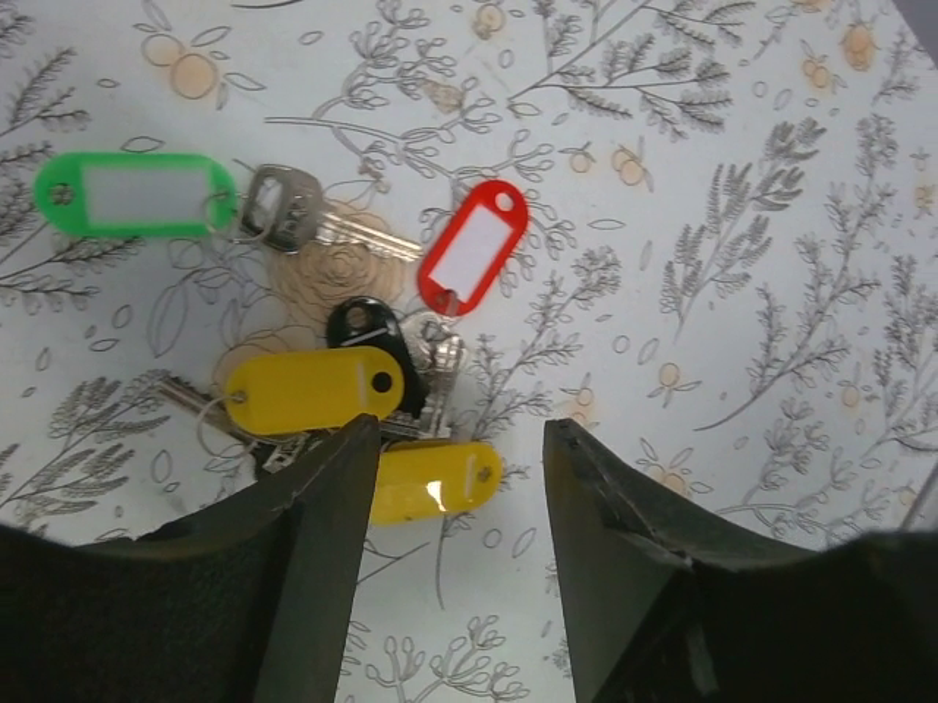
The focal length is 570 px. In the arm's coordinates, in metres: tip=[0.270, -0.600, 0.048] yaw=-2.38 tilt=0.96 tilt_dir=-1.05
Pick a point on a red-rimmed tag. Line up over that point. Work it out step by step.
Red-rimmed tag: at (475, 246)
Going straight down, the gripper lands at: (431, 423)
Offset right in the image ≈ 0.014 m
Offset up in the image ≈ 0.056 m
Image right, in the arm's axes = (cos(yaw), sin(yaw)) = (cos(-2.38), sin(-2.38)) = (-0.724, -0.690)
Image up, in the arm's axes = (-sin(yaw), cos(yaw)) = (0.690, -0.724)
Move = offset right * image right + offset up * image up = 0.014 * (-0.724, -0.690) + 0.056 * (0.690, -0.724) = (0.029, -0.050) m
Target = tip + move = (0.270, -0.600) + (0.029, -0.050) = (0.299, -0.650) m
Distance to move = sqrt(0.029^2 + (-0.050)^2) = 0.058 m
Lined up before the move (within 0.02 m)? 0.058 >= 0.02, so no
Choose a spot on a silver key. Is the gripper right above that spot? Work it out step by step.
Silver key: at (286, 210)
Going straight down, the gripper lands at: (431, 423)
Offset right in the image ≈ -0.044 m
Offset up in the image ≈ 0.063 m
Image right, in the arm's axes = (cos(yaw), sin(yaw)) = (cos(-2.38), sin(-2.38)) = (-0.724, -0.690)
Image up, in the arm's axes = (-sin(yaw), cos(yaw)) = (0.690, -0.724)
Move = offset right * image right + offset up * image up = -0.044 * (-0.724, -0.690) + 0.063 * (0.690, -0.724) = (0.075, -0.015) m
Target = tip + move = (0.270, -0.600) + (0.075, -0.015) = (0.345, -0.615) m
Distance to move = sqrt(0.075^2 + (-0.015)^2) = 0.076 m
Lined up (within 0.02 m)? 0.076 >= 0.02, so no
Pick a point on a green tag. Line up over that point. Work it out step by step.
Green tag: at (134, 195)
Going straight down, the gripper lands at: (431, 423)
Offset right in the image ≈ -0.083 m
Offset up in the image ≈ 0.062 m
Image right, in the arm's axes = (cos(yaw), sin(yaw)) = (cos(-2.38), sin(-2.38)) = (-0.724, -0.690)
Image up, in the arm's axes = (-sin(yaw), cos(yaw)) = (0.690, -0.724)
Move = offset right * image right + offset up * image up = -0.083 * (-0.724, -0.690) + 0.062 * (0.690, -0.724) = (0.103, 0.012) m
Target = tip + move = (0.270, -0.600) + (0.103, 0.012) = (0.373, -0.588) m
Distance to move = sqrt(0.103^2 + 0.012^2) = 0.104 m
Lined up before the move (within 0.02 m)? 0.104 >= 0.02, so no
